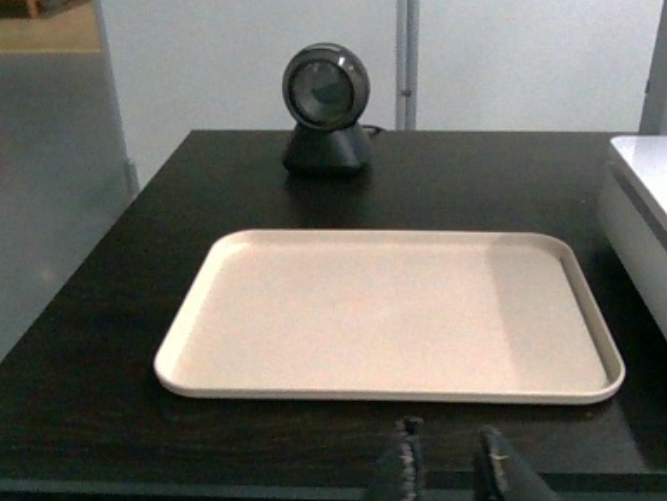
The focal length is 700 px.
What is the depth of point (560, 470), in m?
0.38
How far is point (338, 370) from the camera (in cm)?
46.1
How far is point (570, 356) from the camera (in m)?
0.47
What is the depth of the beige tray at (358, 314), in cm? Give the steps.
True span ≈ 30.1 cm
Opposite edges: (180, 312), (602, 319)
Span in pixels = sqrt((602 - 180)^2 + (319 - 312)^2) = 422 px
Distance from the camera = focal length * true span / span in pixels = 700 * 30.1 / 422 = 49.9 cm
